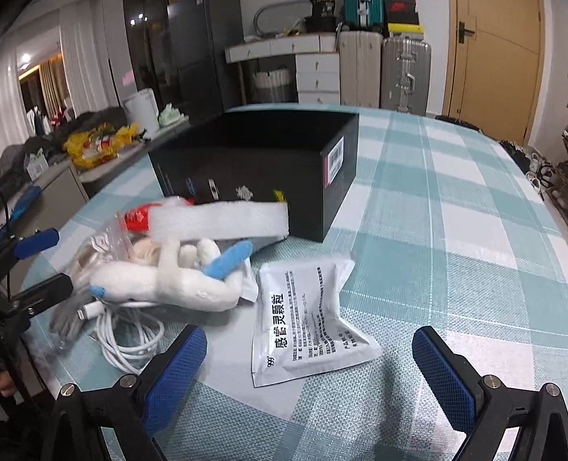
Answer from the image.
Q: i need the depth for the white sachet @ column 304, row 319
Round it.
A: 0.14m
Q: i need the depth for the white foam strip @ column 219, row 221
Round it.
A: 0.15m
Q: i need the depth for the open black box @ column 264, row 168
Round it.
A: 0.17m
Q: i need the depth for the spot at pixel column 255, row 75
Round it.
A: 1.85m
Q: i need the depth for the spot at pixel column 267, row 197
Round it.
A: 0.18m
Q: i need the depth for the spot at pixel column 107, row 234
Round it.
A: 0.17m
